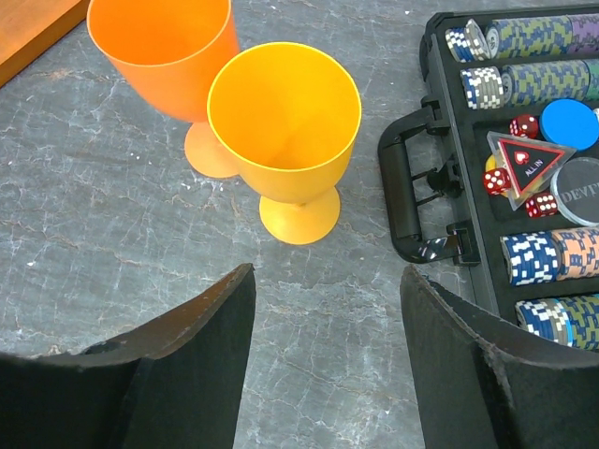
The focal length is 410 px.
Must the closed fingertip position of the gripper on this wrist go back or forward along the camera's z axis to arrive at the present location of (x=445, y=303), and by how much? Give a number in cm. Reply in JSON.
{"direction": "back", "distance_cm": 5.0}

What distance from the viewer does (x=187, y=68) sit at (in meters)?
0.239

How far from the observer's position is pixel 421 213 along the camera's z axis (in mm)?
365

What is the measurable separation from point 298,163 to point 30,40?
12.57 inches

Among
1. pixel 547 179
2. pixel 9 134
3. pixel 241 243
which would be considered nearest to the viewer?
pixel 547 179

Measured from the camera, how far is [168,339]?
0.270 ft

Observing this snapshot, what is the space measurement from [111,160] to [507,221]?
36.4 cm

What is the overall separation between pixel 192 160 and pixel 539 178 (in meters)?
0.309

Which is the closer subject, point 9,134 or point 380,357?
point 380,357

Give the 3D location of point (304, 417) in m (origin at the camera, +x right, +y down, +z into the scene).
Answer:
(0.005, 0.155, 0.324)

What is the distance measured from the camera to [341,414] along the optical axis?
32.3 cm

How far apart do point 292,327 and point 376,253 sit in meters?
0.099

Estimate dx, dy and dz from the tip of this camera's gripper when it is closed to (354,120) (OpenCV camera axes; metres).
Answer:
(0.020, -0.076, 0.077)

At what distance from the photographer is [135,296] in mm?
363

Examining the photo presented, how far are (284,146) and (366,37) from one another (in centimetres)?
20.5

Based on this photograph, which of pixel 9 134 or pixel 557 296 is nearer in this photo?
pixel 557 296

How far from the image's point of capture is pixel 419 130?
361mm

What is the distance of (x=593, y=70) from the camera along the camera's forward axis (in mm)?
329

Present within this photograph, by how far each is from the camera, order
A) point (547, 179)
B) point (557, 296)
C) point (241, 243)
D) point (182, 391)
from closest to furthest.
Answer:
point (182, 391), point (557, 296), point (547, 179), point (241, 243)

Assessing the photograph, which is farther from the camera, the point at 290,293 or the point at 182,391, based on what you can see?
the point at 290,293

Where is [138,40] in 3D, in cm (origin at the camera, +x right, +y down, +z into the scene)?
(-10.8, -12.5, 28.3)

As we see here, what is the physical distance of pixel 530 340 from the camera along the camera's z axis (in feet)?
0.248

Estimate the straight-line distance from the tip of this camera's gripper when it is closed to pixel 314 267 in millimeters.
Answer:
213

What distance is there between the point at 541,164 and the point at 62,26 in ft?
1.603

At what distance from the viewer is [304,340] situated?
34.2 centimetres

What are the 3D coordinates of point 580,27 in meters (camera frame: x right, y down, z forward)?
(0.256, -0.179, 0.346)

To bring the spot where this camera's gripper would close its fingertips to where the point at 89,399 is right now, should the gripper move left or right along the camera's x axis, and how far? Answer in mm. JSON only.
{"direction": "left", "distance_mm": 37}
